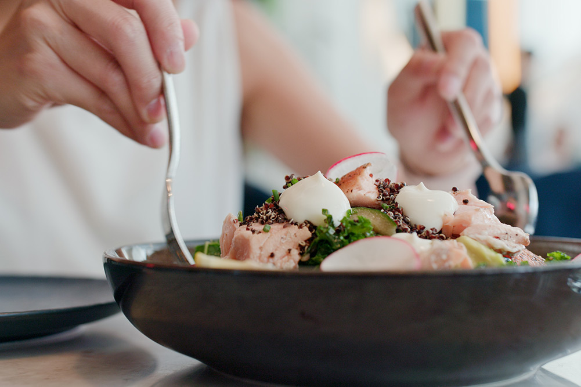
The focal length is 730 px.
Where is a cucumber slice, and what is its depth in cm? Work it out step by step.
Pixel: (376, 220)
Opposite edges: (352, 208), (395, 231)
Size in pixels = √((395 − 352)² + (231 − 208)²) = 49 px
True size ≈ 2.1 cm
Distance = focal length × true size ÷ size in pixels = 730 × 2.1 ÷ 49 = 31.3 cm
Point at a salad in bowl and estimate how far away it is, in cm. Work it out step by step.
Pixel: (368, 228)
Opposite edges: (197, 248), (569, 257)
Size in pixels = √((569 − 197)² + (257 − 248)²) = 372 px
True size ≈ 15.9 cm
Distance = focal length × true size ÷ size in pixels = 730 × 15.9 ÷ 372 = 31.2 cm
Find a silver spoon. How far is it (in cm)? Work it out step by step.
Pixel: (170, 174)
Opposite edges: (165, 71), (179, 261)
Size in pixels = √((179 − 165)² + (261 − 71)²) = 191 px
True size ≈ 10.2 cm
Distance = focal length × true size ÷ size in pixels = 730 × 10.2 ÷ 191 = 39.0 cm
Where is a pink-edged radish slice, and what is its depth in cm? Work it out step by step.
Pixel: (374, 256)
Opposite edges: (321, 262), (417, 253)
Size in pixels = √((417 − 321)² + (262 − 253)²) = 96 px
True size ≈ 3.5 cm
Distance = focal length × true size ÷ size in pixels = 730 × 3.5 ÷ 96 = 26.6 cm
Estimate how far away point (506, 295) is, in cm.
23.8
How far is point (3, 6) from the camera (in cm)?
46.3
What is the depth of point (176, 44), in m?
0.374
